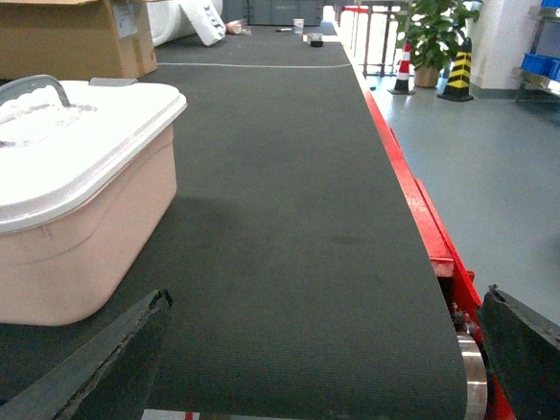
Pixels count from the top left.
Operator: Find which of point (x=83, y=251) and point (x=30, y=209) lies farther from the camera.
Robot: point (x=83, y=251)
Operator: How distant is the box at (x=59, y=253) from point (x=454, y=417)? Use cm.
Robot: 36.0
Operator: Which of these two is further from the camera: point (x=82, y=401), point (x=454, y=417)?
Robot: point (x=454, y=417)
